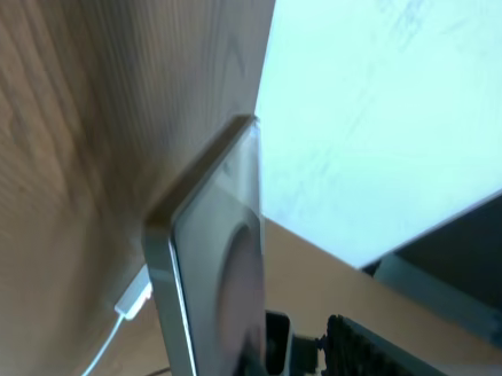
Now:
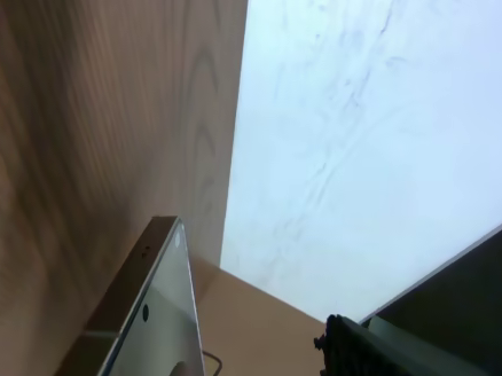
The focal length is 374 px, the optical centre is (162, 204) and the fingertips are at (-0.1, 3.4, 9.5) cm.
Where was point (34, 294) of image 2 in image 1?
[55, 212]
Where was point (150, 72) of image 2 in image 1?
out of view
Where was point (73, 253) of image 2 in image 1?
[94, 167]
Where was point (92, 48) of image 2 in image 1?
out of view
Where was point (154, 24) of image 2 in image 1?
out of view
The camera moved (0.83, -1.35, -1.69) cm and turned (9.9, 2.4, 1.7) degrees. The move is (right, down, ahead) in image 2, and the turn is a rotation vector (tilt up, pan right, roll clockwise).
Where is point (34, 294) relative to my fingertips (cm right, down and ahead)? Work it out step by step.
Same point in image 1: (55, 212)
Lens distortion: small
Without the rotation = (55, 212) rotated by (-9.9, -2.4, -1.7) degrees = (37, 282)
Parallax in y = 282 - 294 = -12 px
Pixels from centre = 282 - 204 = 78 px
Depth = (focal length * move down - pixels from centre * move ahead) / parallax = (374 * (-1.35) - 78 * (-1.69)) / (-12) = (-504.9 - (-131.82)) / (-12) = -373.08 / (-12) = 31.1 cm
Right of the camera = (x - centre x) * depth / focal length = (34 - 162) * 31.1 / 374 = -10.6 cm
Down from the camera = (y - centre y) * depth / focal length = (294 - 204) * 31.1 / 374 = 7.5 cm
Offset = (right, down, depth) - fingertips = (-10.6, 7.5, 31.1) - (-0.1, 3.4, 9.5) = (-10.5, 4.1, 21.6) cm
Between the fingers? no
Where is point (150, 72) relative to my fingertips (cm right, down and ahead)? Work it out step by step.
Same point in image 1: out of view, so can't triangulate
Estimated depth ~ 30.1 cm
Right of the camera = (x - centre x) * depth / focal length = (150 - 162) * 30.1 / 374 = -1.0 cm
Down from the camera = (y - centre y) * depth / focal length = (72 - 204) * 30.1 / 374 = -10.6 cm
Offset = (right, down, depth) - fingertips = (-1.0, -10.6, 30.1) - (-0.1, 3.4, 9.5) = (-0.9, -14.0, 20.6) cm
Between the fingers? no
